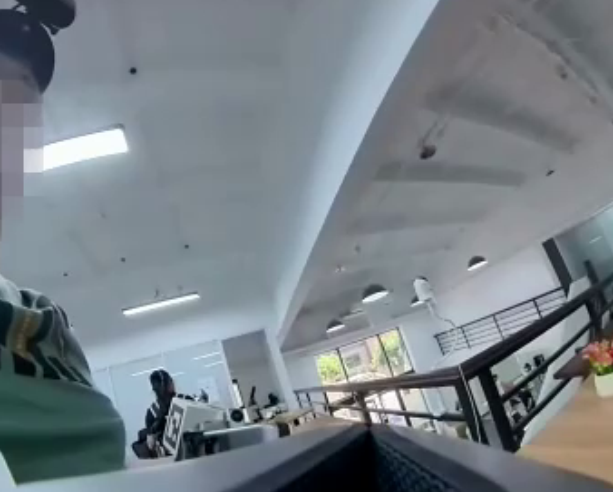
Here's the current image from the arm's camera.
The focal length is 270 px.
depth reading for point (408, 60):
95 centimeters
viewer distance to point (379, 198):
479 centimeters
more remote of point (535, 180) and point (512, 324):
point (512, 324)
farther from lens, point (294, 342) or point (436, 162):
point (294, 342)
